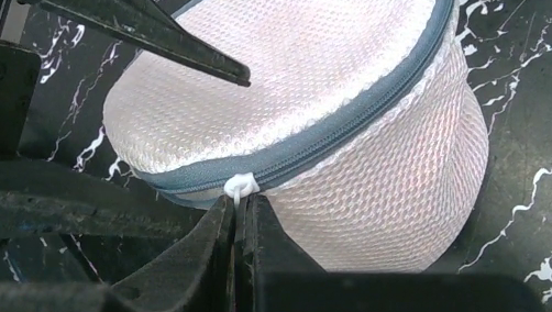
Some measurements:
Q: Point (x=236, y=174) is how far from the camera, in mm?
A: 141
Q: Determine whether point (x=120, y=12) is positioned farther from the camera than point (x=421, y=185). Yes or no?
A: No.
Q: Are the camera and point (x=283, y=21) more than 110 millimeters apart? Yes or no?
A: Yes.
Q: Estimate the distance between the camera and point (x=510, y=56). Give it in mm.
A: 286
Q: Along the viewing direction, how far away is point (x=522, y=89), in mm?
A: 281
Q: Checking: how far is point (x=236, y=174) from point (x=421, y=185), in mm?
A: 73
Q: Give me the depth of point (x=442, y=104). Give it in mm.
A: 167
